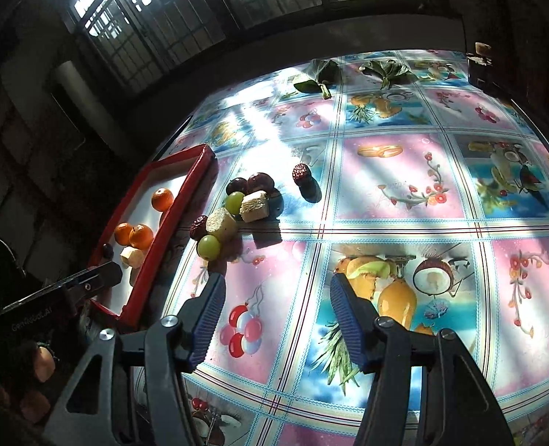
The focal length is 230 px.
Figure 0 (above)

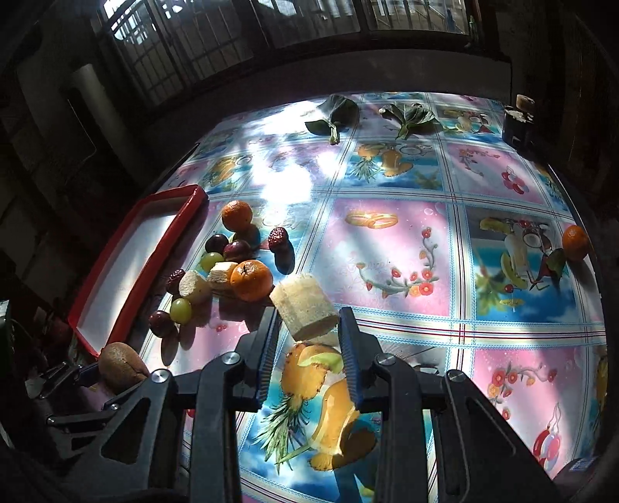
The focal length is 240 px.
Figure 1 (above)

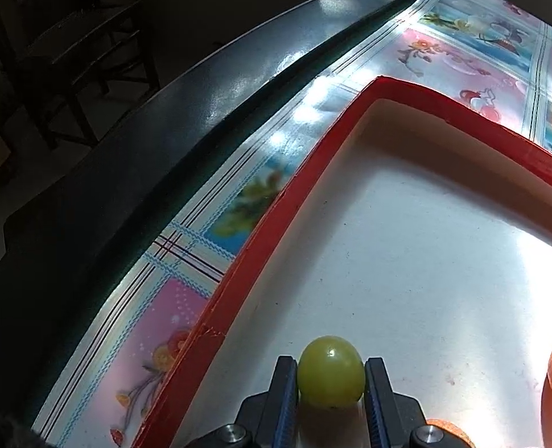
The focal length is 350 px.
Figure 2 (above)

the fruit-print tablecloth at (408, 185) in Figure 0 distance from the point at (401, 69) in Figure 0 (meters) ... 0.325
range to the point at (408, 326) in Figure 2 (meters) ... 0.127
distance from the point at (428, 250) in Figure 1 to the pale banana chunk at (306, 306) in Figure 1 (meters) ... 0.130
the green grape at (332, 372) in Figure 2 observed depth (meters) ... 0.102
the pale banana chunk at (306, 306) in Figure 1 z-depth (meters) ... 0.118
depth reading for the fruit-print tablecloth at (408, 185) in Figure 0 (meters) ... 0.182
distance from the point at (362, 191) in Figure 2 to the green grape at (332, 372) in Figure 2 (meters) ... 0.090
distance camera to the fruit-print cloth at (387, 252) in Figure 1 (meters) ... 0.200
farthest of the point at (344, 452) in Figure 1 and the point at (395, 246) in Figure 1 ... point at (395, 246) in Figure 1
